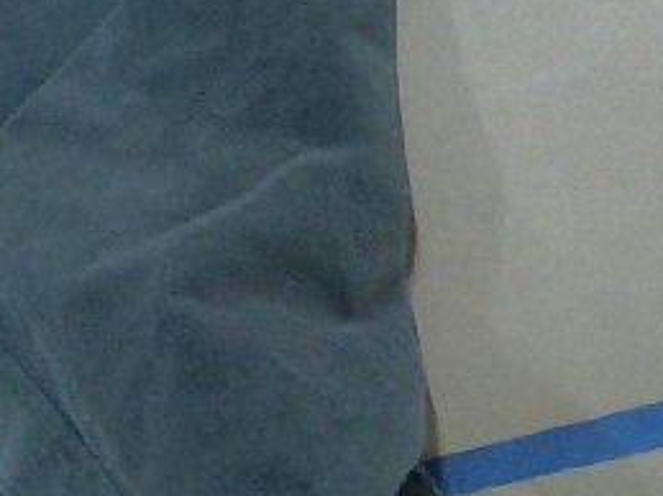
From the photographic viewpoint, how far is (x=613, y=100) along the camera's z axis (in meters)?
0.27

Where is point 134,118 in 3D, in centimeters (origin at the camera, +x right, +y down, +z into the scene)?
(-4.9, -3.2, 29.8)

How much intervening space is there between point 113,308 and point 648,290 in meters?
0.12

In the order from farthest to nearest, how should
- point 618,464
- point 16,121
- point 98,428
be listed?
point 16,121
point 98,428
point 618,464

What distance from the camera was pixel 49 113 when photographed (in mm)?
307

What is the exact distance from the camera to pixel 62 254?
11.29 inches

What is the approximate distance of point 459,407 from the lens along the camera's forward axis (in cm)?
26.9

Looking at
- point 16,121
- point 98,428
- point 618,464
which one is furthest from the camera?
point 16,121

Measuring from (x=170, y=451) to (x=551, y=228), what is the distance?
9.8cm

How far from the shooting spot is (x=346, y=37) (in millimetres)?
282

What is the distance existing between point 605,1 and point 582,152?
0.03 metres

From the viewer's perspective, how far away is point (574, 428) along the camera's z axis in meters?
0.26

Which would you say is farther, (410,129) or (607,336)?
(410,129)

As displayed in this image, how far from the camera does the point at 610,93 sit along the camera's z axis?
26.7 cm

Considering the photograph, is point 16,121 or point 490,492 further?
point 16,121

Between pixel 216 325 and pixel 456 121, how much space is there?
0.244 feet

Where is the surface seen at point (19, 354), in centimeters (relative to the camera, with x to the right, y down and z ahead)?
(-8.1, 2.7, 30.1)

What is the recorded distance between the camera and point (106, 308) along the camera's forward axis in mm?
273

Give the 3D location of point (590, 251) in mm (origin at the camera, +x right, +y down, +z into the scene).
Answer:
(56, 1, 263)

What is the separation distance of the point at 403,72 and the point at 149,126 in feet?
0.21

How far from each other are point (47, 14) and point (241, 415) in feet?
0.44

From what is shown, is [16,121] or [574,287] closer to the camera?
[574,287]

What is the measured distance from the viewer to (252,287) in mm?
262
